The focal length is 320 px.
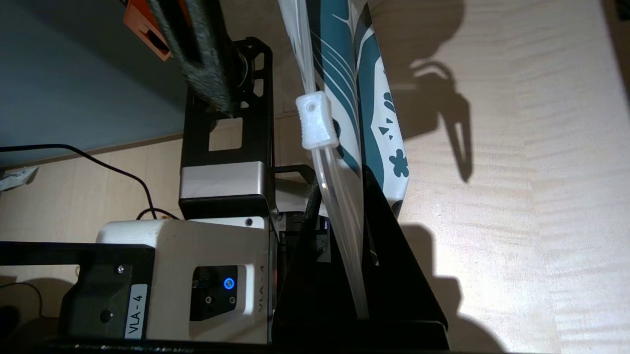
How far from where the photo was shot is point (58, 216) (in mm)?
1469

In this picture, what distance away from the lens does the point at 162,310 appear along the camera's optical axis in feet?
0.780

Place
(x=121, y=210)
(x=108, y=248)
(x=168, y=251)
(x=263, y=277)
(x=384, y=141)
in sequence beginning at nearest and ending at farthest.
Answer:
(x=384, y=141) → (x=108, y=248) → (x=168, y=251) → (x=263, y=277) → (x=121, y=210)

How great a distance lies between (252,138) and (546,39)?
1.300 feet

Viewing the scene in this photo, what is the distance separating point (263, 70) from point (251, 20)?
3.407 ft

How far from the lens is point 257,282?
428mm

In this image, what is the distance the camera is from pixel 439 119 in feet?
0.961

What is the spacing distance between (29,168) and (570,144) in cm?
216.7

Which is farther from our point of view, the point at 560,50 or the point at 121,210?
the point at 121,210

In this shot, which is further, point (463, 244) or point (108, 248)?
point (463, 244)

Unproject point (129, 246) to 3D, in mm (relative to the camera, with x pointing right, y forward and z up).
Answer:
(-136, 230, -51)

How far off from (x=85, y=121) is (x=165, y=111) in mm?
319

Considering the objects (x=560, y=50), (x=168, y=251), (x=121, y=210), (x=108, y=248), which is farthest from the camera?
(x=121, y=210)

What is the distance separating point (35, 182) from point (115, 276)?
185.0cm

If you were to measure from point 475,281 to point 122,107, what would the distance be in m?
1.233

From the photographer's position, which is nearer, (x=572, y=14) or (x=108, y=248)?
(x=108, y=248)

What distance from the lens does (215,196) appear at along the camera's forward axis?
0.489 meters

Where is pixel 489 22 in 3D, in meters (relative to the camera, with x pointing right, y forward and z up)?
(0.166, 0.302, 0.148)

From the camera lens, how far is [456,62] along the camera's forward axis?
0.302m

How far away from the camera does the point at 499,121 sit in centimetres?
27.8

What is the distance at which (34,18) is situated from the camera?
0.735 meters

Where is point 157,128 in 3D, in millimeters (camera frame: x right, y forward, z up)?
(-642, 1278, 196)

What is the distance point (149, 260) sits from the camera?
0.761ft
